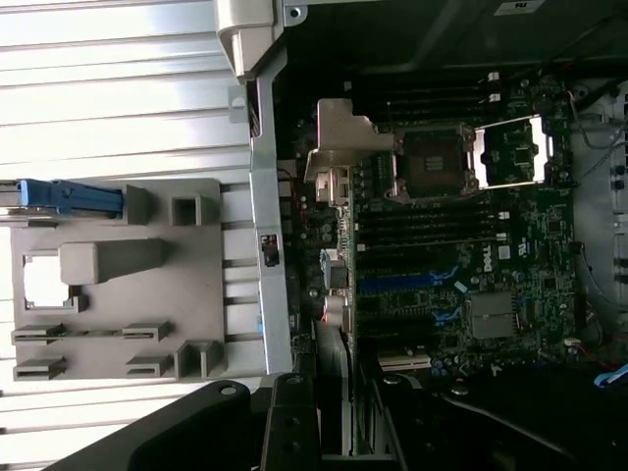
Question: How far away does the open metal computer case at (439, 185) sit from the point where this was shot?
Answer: ~387 millimeters

